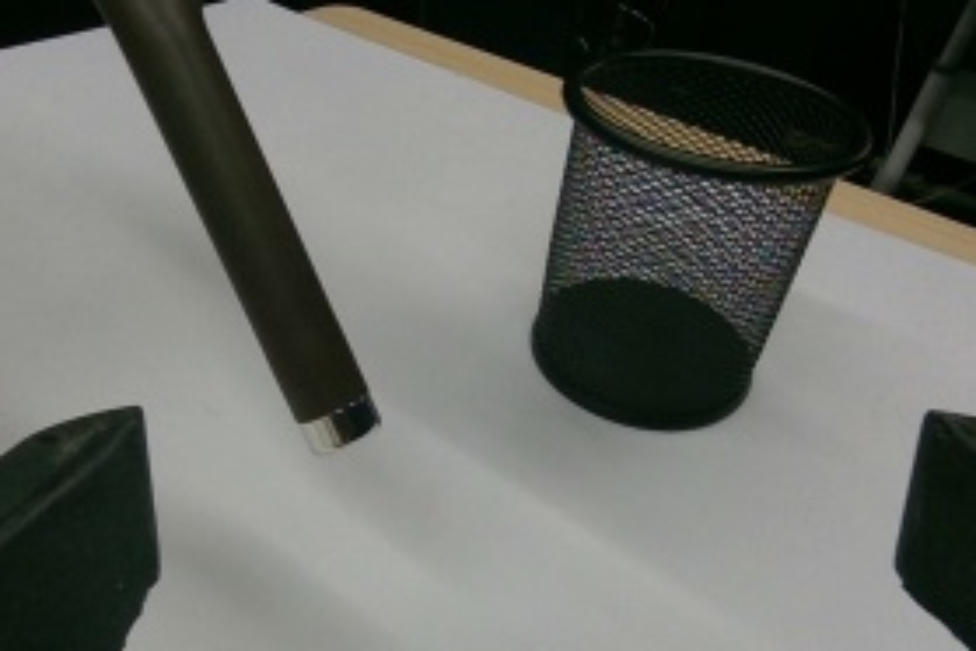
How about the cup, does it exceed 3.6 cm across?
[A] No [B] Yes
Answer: [B]
